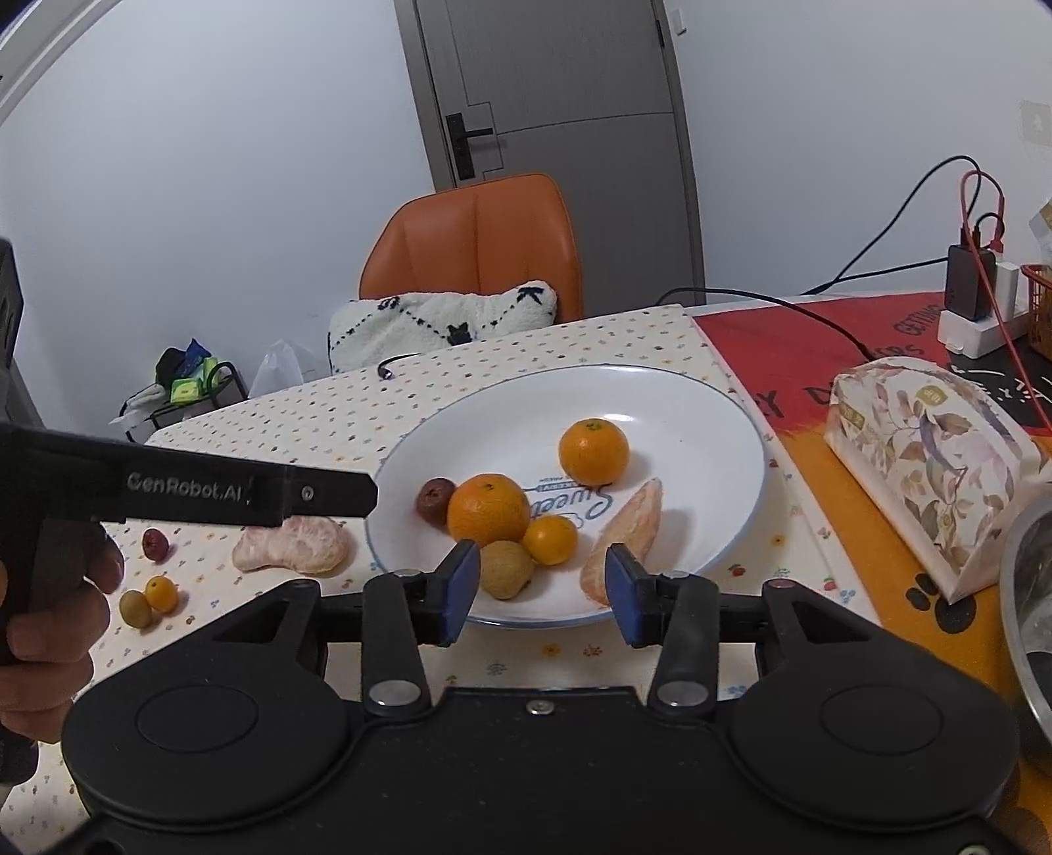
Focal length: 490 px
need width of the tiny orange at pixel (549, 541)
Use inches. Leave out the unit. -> 1.0
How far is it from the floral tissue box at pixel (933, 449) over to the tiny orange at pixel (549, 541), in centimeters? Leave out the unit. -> 18.7
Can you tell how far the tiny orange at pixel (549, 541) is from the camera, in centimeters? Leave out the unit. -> 22.2
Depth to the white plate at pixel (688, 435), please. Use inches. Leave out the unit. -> 10.8
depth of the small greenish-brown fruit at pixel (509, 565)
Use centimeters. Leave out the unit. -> 21.1
